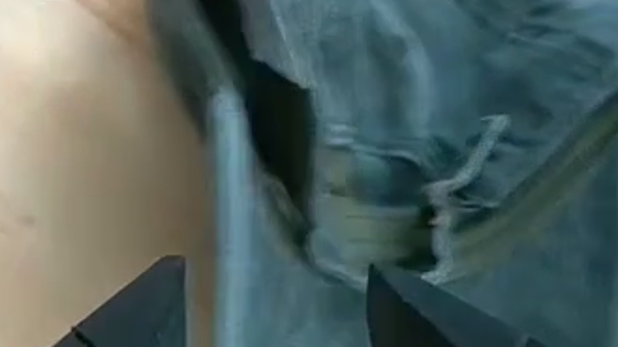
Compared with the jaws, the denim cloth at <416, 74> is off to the right.
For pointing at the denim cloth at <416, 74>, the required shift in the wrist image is up.
